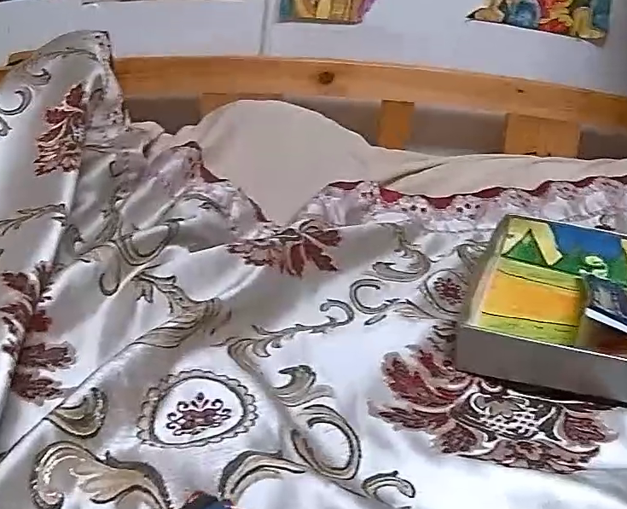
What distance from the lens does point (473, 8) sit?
929mm

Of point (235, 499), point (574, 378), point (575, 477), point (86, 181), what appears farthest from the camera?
point (86, 181)

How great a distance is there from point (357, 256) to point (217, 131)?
0.296 meters

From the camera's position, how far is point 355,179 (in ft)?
2.695

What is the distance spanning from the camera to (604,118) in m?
0.913

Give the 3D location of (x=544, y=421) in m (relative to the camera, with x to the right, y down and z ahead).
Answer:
(0.147, 0.106, 0.377)

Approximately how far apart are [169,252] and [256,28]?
554 mm

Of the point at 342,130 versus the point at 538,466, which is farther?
the point at 342,130

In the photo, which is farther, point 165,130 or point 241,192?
point 165,130

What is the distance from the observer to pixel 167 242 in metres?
0.536

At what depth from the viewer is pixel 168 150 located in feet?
2.401

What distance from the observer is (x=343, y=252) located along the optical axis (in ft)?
2.032

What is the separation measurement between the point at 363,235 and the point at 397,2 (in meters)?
0.473

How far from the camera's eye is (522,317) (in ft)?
1.622

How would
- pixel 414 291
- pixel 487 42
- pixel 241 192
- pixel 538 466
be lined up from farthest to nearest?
pixel 487 42 > pixel 241 192 > pixel 414 291 > pixel 538 466

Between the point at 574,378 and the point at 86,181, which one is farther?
the point at 86,181

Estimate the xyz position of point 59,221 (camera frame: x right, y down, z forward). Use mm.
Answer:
(-206, -32, 484)

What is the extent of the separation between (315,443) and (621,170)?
2.315 ft

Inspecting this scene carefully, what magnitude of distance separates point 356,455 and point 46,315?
8.72 inches

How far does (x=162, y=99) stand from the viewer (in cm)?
91.0

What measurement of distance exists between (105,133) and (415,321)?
46.7cm

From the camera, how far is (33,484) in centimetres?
24.9

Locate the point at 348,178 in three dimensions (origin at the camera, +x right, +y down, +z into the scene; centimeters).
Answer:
(4.4, -9.9, 82.0)
